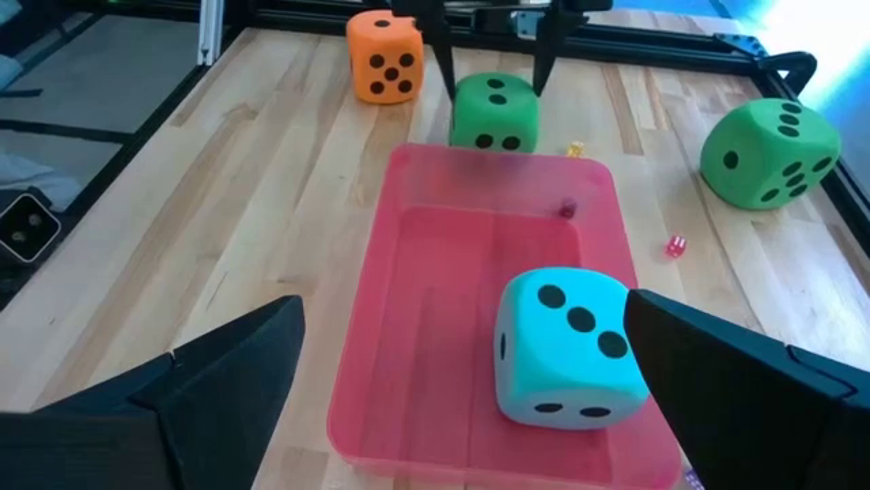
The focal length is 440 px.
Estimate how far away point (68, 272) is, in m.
0.359
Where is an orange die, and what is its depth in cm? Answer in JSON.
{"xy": [385, 40], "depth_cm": 47.4}
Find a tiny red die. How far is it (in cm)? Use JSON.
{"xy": [674, 247], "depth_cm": 39.4}
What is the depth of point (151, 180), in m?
0.432
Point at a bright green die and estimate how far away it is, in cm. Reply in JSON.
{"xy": [771, 147], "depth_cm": 39.0}
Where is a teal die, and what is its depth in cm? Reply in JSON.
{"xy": [568, 380], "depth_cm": 23.7}
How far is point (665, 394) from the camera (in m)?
0.093
